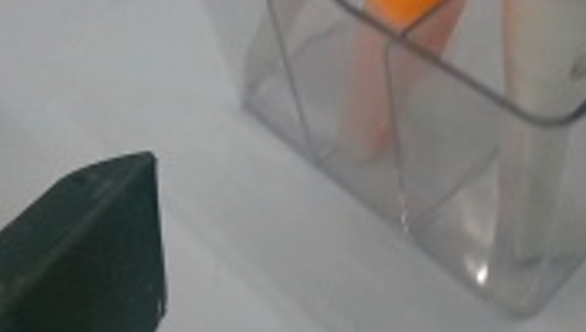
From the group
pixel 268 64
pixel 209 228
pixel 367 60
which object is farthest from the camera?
pixel 209 228

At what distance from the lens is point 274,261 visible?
0.217m

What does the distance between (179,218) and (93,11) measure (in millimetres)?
116

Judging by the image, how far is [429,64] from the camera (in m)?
0.135

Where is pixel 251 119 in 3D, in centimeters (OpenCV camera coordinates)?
(-1.4, -1.6, 25.2)

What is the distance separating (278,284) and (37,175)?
0.097 m

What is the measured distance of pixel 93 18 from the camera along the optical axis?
0.983 feet

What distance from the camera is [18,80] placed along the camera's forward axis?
28.5 cm

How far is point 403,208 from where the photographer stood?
0.196 meters

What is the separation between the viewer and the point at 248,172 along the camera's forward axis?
0.781 feet

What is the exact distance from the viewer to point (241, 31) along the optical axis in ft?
0.656

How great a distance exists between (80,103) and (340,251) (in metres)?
0.118

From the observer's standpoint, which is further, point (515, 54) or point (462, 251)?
point (462, 251)

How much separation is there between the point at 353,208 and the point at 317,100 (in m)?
0.045

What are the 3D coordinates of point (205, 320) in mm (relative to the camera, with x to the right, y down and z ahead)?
(-24, 44, 209)

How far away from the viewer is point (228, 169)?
240mm

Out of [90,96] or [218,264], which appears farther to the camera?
[90,96]
